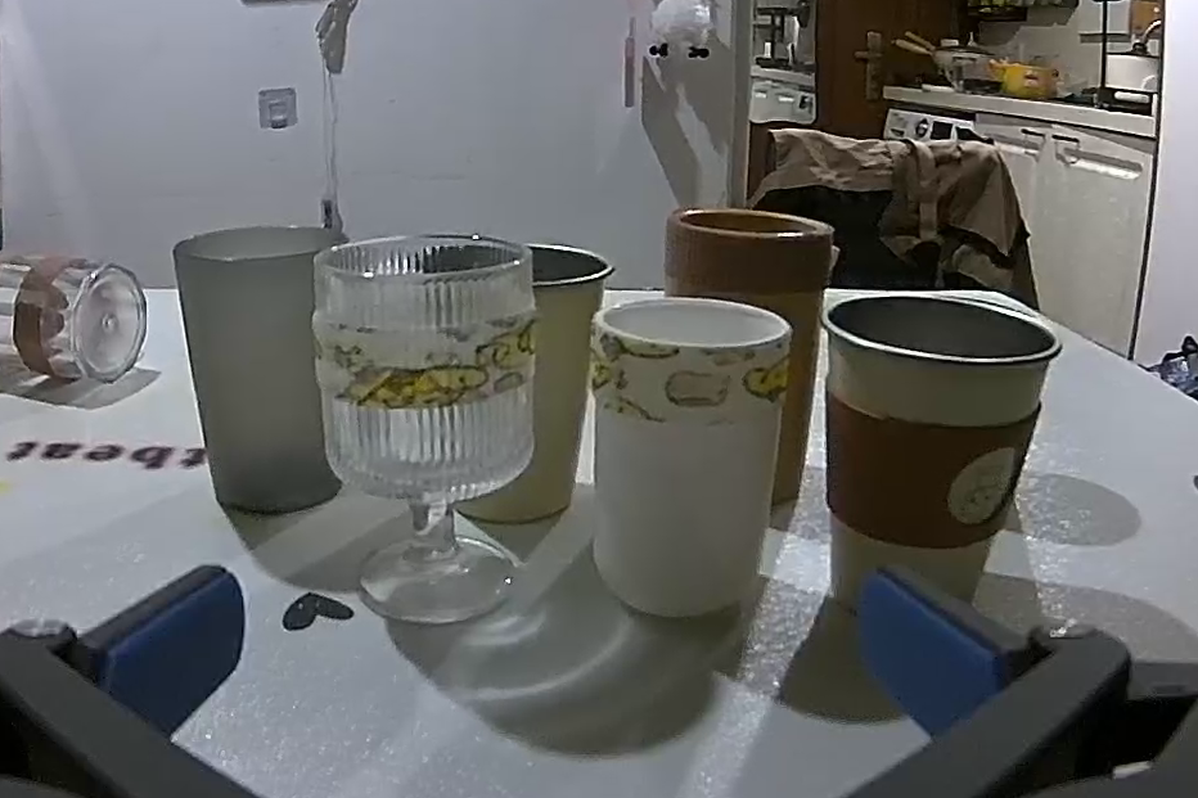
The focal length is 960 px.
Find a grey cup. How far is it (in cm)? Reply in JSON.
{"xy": [243, 283], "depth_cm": 36.5}
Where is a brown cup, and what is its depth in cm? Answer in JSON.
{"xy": [765, 260], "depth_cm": 38.3}
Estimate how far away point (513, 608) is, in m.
0.335
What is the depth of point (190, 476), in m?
0.431
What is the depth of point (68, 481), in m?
0.416
